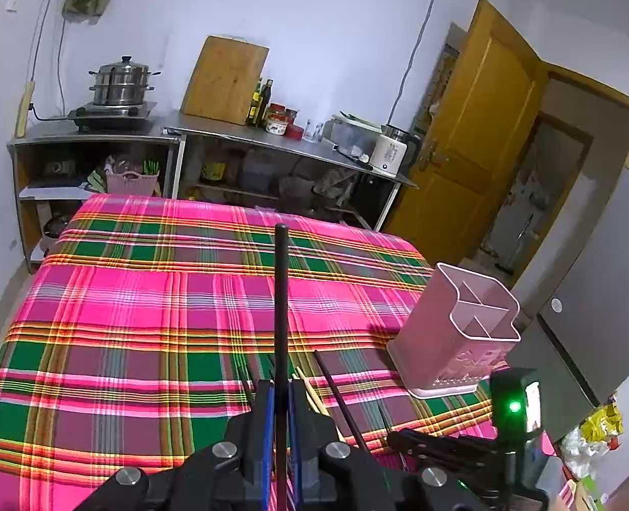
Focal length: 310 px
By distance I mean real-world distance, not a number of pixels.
distance from the point at (224, 90) to the point at (230, 151) is roughly 0.330 m
The distance from the camera to the black chopstick at pixel (282, 299) is 0.115 m.
Checking the steamer pot at pixel (122, 81) against the plaid table at pixel (125, 309), the one with less depth is the plaid table.
The camera sees the cutting board at pixel (226, 79) at a depth of 1.330 m.
From where the picture was taken, the steel counter at pixel (236, 132) is about 1.245 m away.
Looking through the camera, the point at (238, 433) is about 0.080 m away.
